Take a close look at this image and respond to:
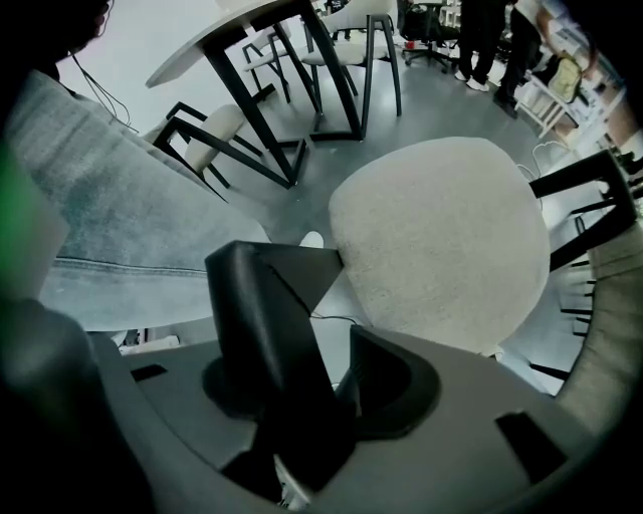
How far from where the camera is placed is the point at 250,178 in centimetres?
90.6

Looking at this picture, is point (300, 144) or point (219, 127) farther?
point (300, 144)

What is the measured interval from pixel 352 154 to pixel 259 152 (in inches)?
25.70

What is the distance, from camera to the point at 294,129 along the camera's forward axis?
88.4 cm

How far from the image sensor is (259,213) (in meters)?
0.84

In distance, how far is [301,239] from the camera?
738 millimetres

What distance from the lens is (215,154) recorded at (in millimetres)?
437

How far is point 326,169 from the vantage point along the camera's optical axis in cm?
76.4

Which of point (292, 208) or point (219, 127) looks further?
point (292, 208)

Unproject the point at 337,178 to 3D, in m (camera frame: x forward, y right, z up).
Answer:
(0.739, 0.074, 0.397)

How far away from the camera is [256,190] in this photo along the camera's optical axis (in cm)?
87.2

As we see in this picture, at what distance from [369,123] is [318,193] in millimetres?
571

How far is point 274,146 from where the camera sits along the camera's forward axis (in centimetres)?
55.9

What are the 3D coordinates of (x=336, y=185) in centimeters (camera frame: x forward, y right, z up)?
(73.4, 6.7, 35.4)

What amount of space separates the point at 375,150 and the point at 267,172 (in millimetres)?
576

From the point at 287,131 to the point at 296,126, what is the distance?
71 mm

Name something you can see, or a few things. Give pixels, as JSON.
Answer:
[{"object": "seat", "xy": [442, 240]}, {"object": "black frame bar", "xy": [248, 112]}]

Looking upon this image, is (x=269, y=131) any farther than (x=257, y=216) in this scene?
No
